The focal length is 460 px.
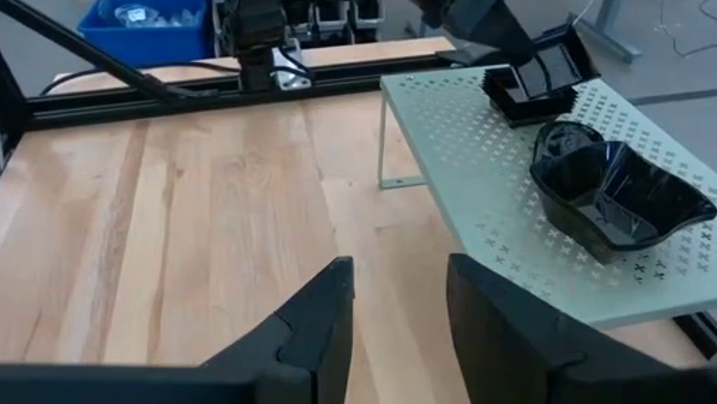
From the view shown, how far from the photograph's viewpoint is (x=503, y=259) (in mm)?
305

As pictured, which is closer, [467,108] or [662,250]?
[662,250]

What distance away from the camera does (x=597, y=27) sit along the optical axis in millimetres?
2804

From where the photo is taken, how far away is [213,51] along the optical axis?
2.315 meters

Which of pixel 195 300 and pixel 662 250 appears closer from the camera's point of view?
pixel 662 250

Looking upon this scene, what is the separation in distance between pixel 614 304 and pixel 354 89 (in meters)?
0.555

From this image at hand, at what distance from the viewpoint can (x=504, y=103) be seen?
1.344 ft

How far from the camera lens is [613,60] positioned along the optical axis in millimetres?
2602

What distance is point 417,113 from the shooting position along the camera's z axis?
16.98 inches

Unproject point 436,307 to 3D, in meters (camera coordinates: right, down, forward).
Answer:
(0.077, 0.103, 0.453)

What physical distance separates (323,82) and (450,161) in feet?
1.373

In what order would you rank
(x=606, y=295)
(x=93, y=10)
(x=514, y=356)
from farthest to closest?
1. (x=93, y=10)
2. (x=606, y=295)
3. (x=514, y=356)

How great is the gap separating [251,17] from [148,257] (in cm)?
35.6

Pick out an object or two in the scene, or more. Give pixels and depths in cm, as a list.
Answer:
- small black square plate (542,69): 39.0 cm

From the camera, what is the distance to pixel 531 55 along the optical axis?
0.388 m

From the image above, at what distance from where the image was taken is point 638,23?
2980 mm

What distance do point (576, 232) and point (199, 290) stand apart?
0.352m

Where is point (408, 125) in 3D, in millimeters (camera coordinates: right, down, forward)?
(45, -71, 418)
